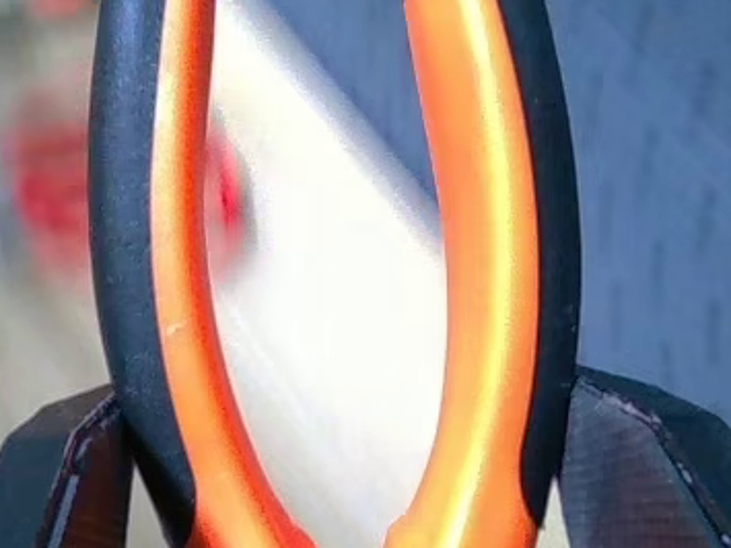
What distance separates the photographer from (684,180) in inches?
10.62

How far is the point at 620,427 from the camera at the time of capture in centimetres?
8.4

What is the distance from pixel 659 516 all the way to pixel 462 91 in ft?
0.158

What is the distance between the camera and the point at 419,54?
9.9 cm

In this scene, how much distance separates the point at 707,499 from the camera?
0.071 m

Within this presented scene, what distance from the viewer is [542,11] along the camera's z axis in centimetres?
9.9

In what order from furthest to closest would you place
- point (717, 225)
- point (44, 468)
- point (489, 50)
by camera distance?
point (717, 225), point (489, 50), point (44, 468)

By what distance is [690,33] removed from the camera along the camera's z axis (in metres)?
0.253

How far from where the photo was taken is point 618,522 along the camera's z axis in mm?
83

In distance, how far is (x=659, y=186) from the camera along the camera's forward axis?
10.92 inches

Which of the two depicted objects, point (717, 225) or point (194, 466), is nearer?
point (194, 466)

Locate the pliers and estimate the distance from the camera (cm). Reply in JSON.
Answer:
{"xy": [486, 330], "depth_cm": 9.0}

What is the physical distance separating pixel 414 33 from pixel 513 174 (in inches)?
0.86

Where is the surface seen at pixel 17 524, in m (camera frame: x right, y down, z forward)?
(-0.029, 0.021, 0.064)

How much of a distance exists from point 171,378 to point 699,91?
219 millimetres

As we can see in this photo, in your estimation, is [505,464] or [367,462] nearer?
[505,464]

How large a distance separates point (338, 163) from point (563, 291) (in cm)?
26.8

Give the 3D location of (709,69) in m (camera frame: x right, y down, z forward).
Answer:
(0.098, -0.058, 0.253)
